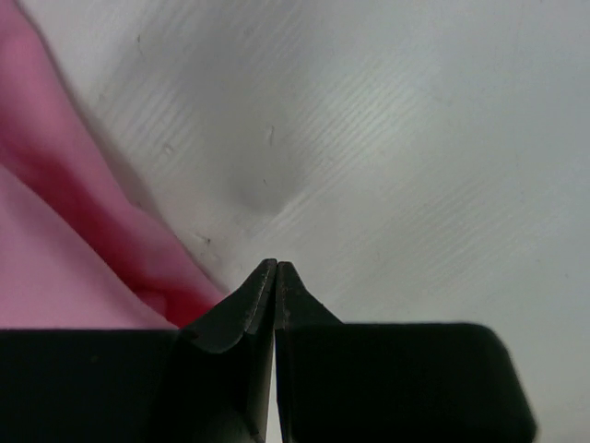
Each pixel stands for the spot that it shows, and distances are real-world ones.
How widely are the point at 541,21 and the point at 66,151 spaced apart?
187mm

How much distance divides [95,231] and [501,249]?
0.20 m

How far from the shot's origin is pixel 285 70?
134 millimetres

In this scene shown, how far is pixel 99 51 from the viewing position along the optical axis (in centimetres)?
12.4

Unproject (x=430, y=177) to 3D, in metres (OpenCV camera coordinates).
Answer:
(0.063, -0.023, 0.164)

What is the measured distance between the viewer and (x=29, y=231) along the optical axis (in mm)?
144

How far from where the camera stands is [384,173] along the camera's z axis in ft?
0.53

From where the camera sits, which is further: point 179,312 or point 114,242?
point 179,312

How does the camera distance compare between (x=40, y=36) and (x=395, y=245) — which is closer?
(x=40, y=36)

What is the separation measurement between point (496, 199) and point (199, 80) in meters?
0.15

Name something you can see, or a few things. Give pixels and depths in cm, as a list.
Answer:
- pink cloth (55, 258): 14.7 cm

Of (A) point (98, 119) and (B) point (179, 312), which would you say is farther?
(B) point (179, 312)

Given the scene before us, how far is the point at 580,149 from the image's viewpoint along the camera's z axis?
0.537ft

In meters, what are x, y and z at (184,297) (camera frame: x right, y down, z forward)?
(-0.052, 0.035, 0.177)

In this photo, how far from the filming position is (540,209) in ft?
0.59

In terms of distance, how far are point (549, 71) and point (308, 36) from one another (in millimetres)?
100

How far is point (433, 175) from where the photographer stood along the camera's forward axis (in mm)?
163

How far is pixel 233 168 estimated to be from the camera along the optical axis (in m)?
0.15
